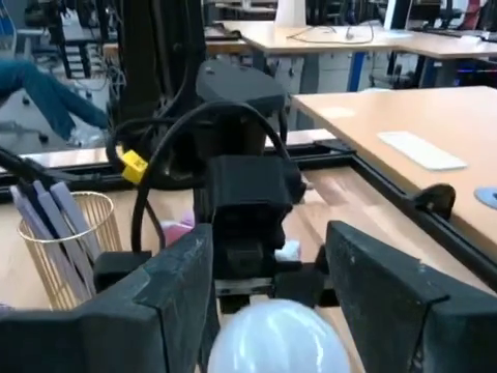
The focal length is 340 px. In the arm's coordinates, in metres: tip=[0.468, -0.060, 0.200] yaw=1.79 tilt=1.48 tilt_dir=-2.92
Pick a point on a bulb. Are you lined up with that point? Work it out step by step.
Bulb: at (275, 338)
Spot straight below the gripper: below the picture
Offset right in the picture ~ 0.004 m
Offset up in the picture ~ 0.002 m
Picture right, in the arm's axes = (cos(yaw), sin(yaw)) = (cos(1.79), sin(1.79)) = (-0.217, 0.976)
Picture up, in the arm's axes = (-sin(yaw), cos(yaw)) = (-0.976, -0.217)
Move = offset right * picture right + offset up * picture up = 0.004 * (-0.217, 0.976) + 0.002 * (-0.976, -0.217) = (-0.003, 0.003) m
New position = tip + move = (0.468, -0.060) + (-0.003, 0.003) = (0.465, -0.057) m
Length of the move = sqrt((-0.003)**2 + 0.003**2) = 0.004 m
Lined up (within 0.02 m)? 0.004 < 0.02, so yes
